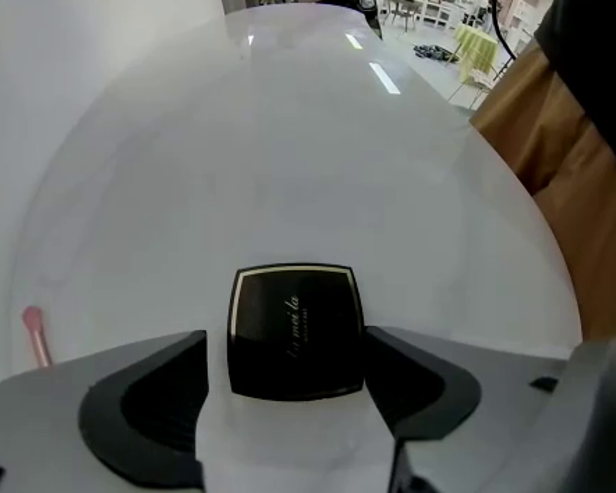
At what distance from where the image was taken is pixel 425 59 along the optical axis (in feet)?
5.717

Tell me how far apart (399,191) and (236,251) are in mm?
128

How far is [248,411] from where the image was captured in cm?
10.3

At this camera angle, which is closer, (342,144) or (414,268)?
(414,268)

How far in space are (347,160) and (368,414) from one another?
0.176 metres

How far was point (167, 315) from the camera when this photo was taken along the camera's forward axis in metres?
0.119

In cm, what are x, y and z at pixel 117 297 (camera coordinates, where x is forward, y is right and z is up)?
(12.0, -13.9, -4.1)

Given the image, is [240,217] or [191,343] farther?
[240,217]

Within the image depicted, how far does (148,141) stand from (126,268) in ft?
0.467

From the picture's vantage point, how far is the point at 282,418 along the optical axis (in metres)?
0.102

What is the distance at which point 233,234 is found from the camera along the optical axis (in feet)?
0.457

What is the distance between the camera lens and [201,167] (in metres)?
0.160

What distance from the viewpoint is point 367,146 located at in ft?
0.553

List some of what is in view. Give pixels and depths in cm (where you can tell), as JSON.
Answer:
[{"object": "pink stick", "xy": [35, 336]}, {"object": "black compact", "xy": [296, 325], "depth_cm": 9.4}]

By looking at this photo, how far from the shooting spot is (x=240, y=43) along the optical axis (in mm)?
266

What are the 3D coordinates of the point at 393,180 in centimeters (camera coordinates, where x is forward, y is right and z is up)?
(15.6, 6.9, 5.2)

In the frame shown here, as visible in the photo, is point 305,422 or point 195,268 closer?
point 305,422

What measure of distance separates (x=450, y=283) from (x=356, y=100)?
0.197m
